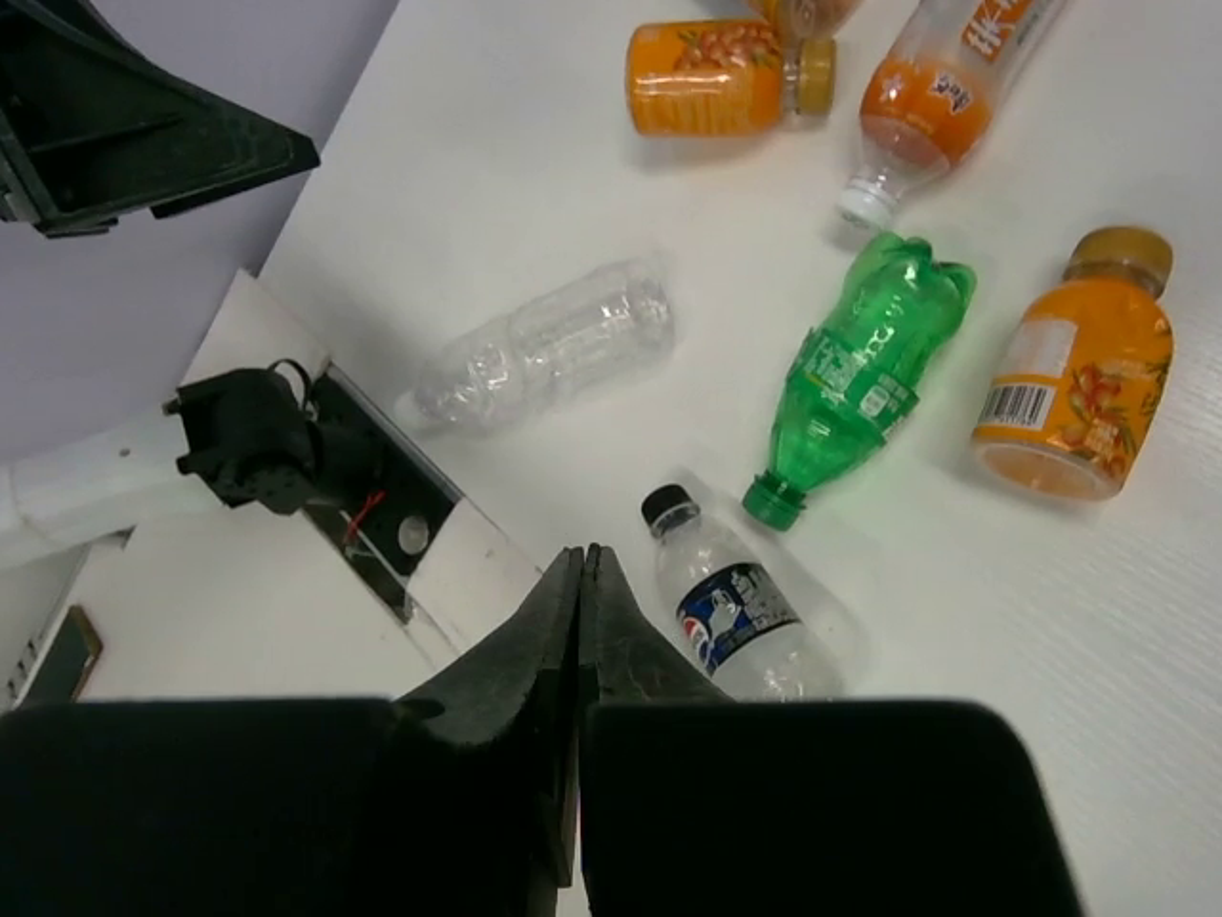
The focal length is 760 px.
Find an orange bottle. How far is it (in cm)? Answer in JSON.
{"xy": [701, 77], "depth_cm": 42.3}
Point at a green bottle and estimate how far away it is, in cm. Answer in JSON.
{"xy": [860, 367], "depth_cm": 36.1}
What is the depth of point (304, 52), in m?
0.67
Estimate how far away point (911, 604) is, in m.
0.39
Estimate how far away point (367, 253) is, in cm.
65.0
